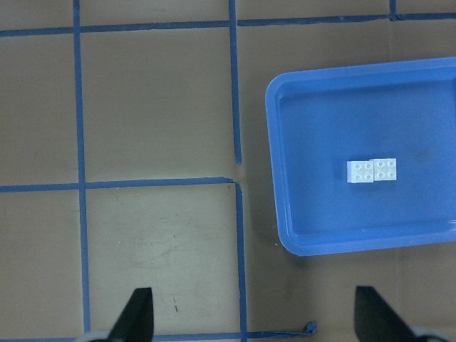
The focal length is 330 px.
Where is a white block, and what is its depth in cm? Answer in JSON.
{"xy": [360, 171], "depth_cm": 48.6}
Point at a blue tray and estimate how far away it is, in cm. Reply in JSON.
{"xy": [333, 117], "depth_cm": 50.6}
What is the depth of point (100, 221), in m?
0.511
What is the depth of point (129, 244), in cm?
51.1
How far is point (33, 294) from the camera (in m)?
0.512
